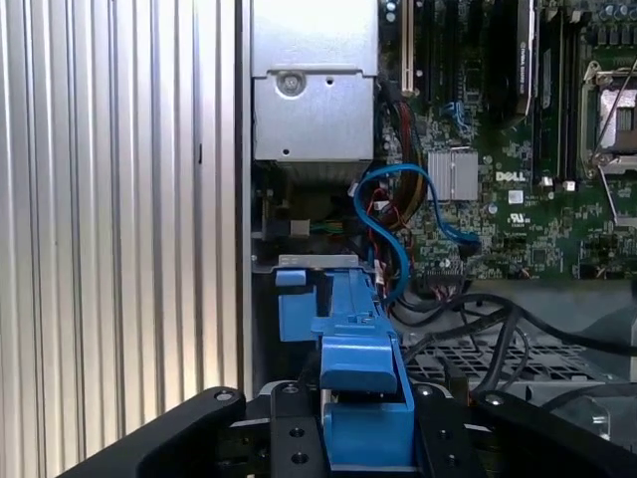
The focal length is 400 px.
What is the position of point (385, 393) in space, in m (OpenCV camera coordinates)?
(0.018, 0.040, 0.106)

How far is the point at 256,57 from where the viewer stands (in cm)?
20.1

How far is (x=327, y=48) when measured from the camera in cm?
20.2

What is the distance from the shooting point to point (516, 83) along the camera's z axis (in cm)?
27.9

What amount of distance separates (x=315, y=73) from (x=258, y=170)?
0.197 feet

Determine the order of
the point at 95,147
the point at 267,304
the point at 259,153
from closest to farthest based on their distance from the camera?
the point at 259,153 < the point at 267,304 < the point at 95,147

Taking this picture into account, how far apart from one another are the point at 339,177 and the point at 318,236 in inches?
1.82

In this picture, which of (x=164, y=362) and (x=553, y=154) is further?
(x=164, y=362)

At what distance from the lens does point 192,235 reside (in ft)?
1.215

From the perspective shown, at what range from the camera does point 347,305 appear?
16.5 cm

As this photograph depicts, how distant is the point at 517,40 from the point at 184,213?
1.001ft

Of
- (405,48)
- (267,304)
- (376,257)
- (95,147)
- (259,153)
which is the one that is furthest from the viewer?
(95,147)

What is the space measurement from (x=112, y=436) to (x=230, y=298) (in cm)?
17.5

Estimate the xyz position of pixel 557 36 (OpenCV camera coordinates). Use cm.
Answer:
(20.2, -17.5, 32.8)

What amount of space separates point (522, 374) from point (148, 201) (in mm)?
347

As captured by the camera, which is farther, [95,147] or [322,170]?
[95,147]

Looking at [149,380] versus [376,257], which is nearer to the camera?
[376,257]

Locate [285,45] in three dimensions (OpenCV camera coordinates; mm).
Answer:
(-17, -103, 202)

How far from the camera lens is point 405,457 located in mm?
101

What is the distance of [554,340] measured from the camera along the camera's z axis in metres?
0.362

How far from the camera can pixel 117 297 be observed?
1.215ft

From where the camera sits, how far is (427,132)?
347mm

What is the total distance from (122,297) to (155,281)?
35mm
